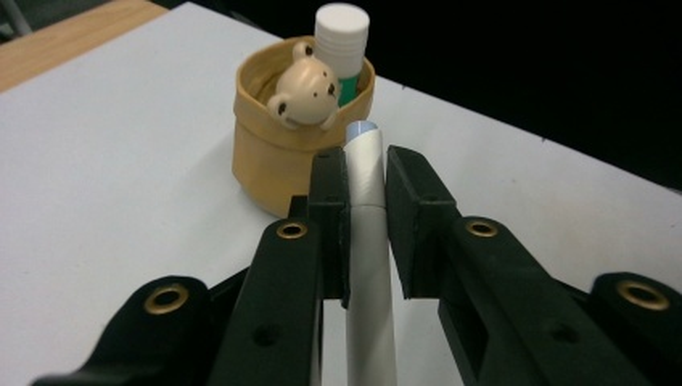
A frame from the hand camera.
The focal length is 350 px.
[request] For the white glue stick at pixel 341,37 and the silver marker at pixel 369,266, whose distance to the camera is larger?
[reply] The more distant is the white glue stick.
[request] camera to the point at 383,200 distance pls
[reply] The depth is 9.7 cm.
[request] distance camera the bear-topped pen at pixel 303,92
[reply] The depth is 14.2 cm.
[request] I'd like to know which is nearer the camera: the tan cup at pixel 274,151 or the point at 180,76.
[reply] The tan cup at pixel 274,151, it seems.
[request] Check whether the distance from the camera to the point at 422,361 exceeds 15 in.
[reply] No
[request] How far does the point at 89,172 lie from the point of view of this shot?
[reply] The point at 89,172 sits about 22.4 cm away.
